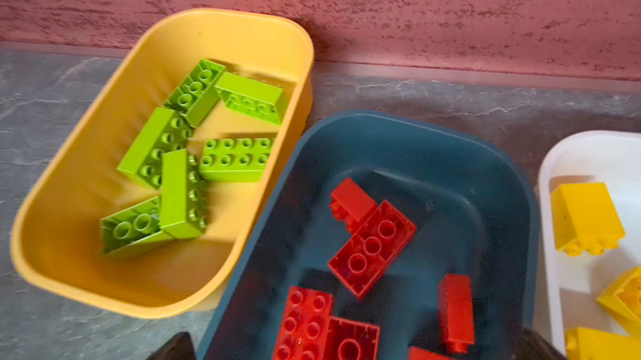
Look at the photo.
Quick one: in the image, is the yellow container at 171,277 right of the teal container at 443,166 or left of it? left
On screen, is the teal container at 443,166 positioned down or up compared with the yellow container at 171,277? up
